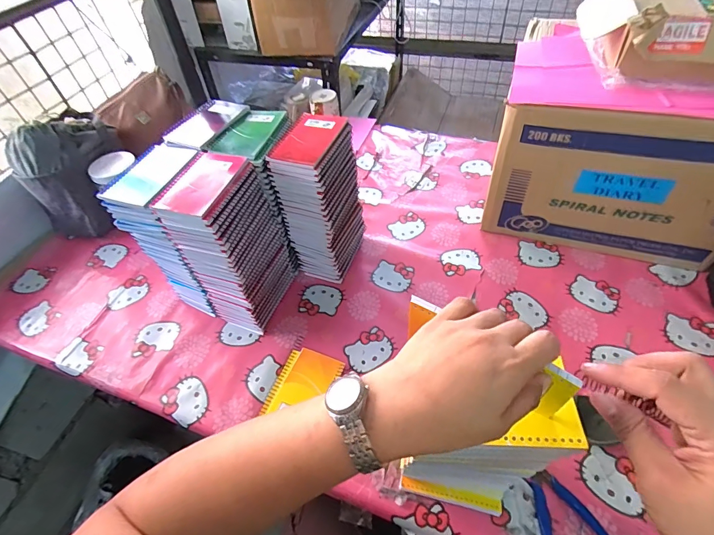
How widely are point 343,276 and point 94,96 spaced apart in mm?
839

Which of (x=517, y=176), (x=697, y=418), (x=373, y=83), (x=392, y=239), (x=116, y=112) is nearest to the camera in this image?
(x=697, y=418)

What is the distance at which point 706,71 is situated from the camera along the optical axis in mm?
508

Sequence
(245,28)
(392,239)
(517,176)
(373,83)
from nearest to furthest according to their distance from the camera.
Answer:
1. (517,176)
2. (392,239)
3. (245,28)
4. (373,83)

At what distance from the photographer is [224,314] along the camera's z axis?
72.0 cm

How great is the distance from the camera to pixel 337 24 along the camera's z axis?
3.499ft

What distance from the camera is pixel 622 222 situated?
695 mm

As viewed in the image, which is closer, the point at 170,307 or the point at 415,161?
the point at 170,307

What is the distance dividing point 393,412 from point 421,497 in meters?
0.362

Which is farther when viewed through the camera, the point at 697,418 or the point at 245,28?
the point at 245,28

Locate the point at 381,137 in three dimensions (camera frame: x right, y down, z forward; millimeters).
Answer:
(69, -370, 1088)

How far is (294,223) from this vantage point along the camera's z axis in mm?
683

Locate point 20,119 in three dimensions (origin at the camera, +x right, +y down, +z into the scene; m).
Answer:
(-0.771, -0.339, 0.878)

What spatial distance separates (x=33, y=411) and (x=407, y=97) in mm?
1683

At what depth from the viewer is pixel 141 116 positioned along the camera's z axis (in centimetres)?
98.9

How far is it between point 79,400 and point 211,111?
2.797 ft

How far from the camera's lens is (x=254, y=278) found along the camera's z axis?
62.9cm

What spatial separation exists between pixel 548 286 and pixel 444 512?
0.435 metres

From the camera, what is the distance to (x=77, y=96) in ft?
3.138

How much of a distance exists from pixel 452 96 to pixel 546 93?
1.360m

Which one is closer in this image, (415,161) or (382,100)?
(415,161)

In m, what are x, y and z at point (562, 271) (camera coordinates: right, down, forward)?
(0.398, 0.008, 0.741)

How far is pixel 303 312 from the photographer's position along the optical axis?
2.384ft
